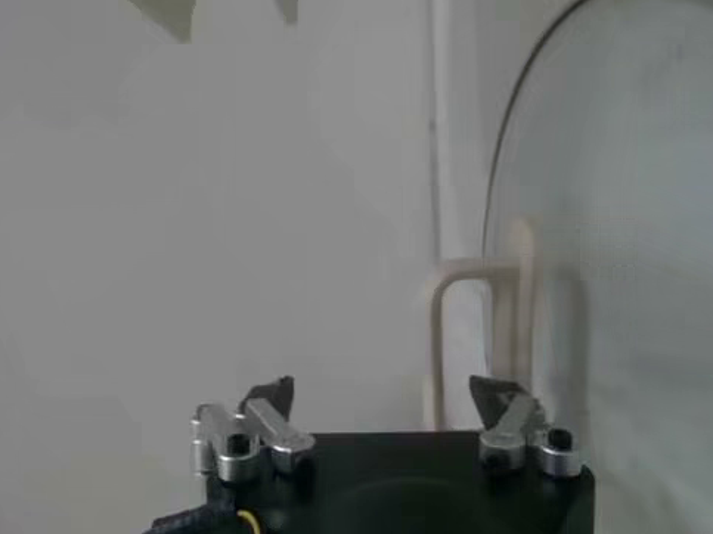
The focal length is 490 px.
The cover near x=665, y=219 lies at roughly 6.1 in from the camera.
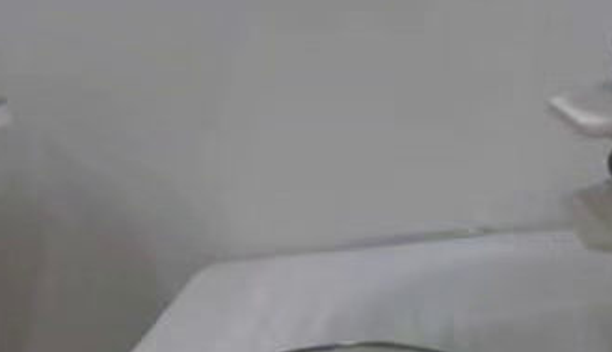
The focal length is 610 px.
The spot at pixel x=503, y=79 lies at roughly 24.5 in from the camera.
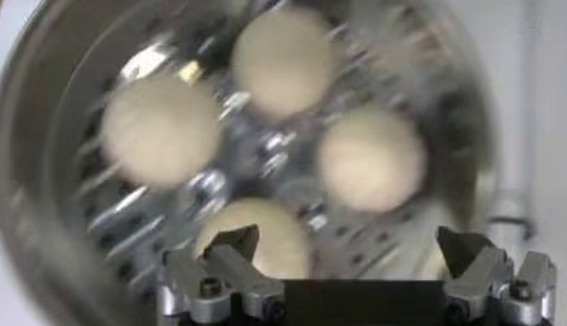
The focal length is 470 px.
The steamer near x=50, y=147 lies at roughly 12.4 in from the camera.
